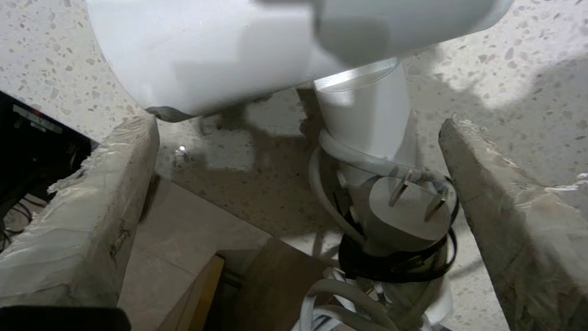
1. Given the spot at pixel [23, 85] and the hair dryer at pixel [269, 17], return the one closer to the camera.
the hair dryer at pixel [269, 17]
2. Between the spot at pixel [23, 85] and the hair dryer at pixel [269, 17], what's the distance? [m]
0.156 m
3. does the spot at pixel [461, 284] sit closer to the lens than the spot at pixel [522, 68] does
no
